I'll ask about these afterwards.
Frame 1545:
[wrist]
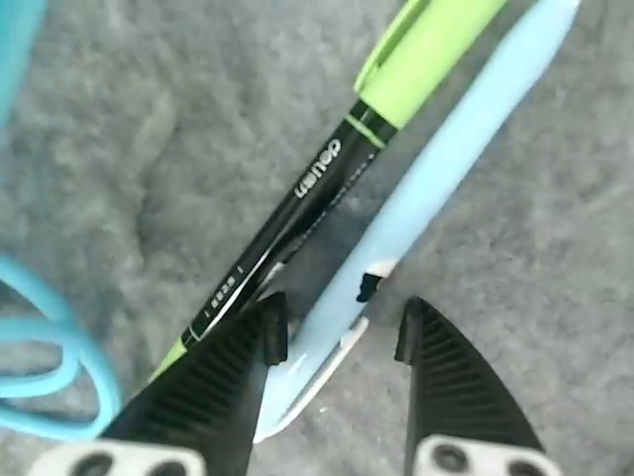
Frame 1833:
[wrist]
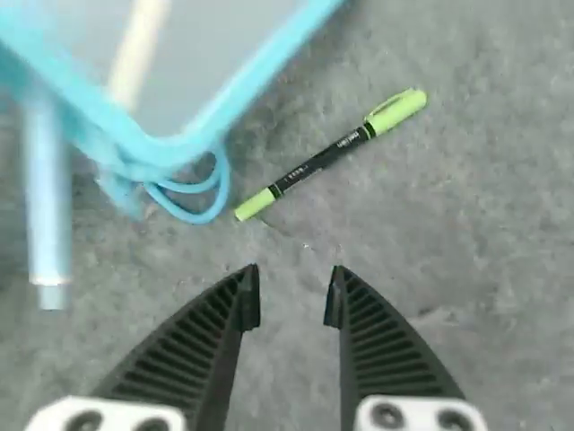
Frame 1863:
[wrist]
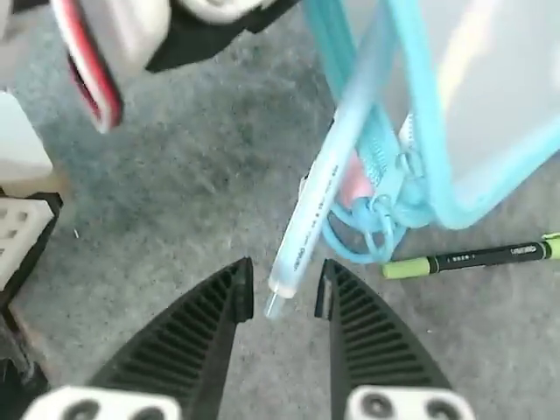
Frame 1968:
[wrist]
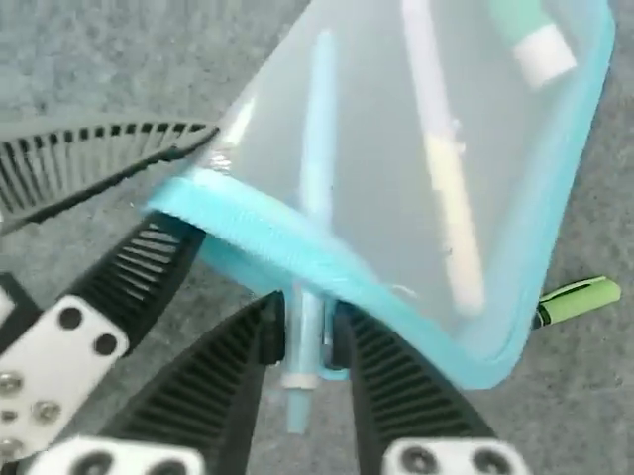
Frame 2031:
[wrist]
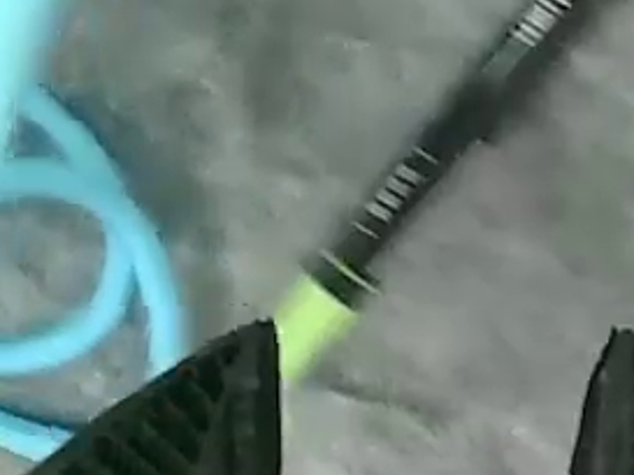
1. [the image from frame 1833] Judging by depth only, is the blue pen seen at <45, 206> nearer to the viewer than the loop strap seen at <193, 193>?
yep
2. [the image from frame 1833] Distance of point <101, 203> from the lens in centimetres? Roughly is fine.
25cm
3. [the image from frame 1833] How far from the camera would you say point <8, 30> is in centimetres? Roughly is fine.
13cm
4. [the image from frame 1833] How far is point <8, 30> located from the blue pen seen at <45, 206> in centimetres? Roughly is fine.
6cm
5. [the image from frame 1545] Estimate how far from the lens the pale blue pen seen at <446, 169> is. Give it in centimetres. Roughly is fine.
10cm
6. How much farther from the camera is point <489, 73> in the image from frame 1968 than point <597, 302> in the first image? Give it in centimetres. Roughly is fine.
10cm
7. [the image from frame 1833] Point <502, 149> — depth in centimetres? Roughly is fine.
28cm
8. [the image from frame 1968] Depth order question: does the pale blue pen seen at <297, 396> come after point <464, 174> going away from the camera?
nope
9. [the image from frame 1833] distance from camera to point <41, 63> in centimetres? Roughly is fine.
14cm
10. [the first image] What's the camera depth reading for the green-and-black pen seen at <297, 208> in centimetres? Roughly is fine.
11cm
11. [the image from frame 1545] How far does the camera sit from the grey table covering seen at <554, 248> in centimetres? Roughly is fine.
12cm
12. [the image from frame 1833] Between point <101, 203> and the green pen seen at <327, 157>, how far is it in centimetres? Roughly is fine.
14cm
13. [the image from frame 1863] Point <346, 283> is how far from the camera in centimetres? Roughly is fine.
12cm
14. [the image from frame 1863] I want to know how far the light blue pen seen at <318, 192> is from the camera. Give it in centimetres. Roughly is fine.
13cm
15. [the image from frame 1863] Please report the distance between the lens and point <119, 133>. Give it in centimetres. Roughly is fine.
21cm
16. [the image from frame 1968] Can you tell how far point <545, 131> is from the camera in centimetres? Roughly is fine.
22cm
